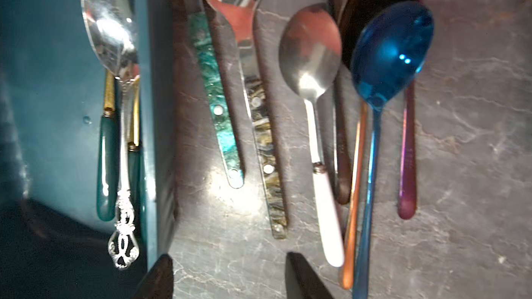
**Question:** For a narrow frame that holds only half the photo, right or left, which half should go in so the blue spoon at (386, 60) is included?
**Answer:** Right.

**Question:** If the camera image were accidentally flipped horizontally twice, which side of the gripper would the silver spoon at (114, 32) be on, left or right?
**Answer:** Left.

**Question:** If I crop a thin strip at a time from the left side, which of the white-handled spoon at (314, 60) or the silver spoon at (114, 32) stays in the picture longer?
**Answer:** The white-handled spoon.

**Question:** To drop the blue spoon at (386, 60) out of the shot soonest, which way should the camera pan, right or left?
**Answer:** Left.

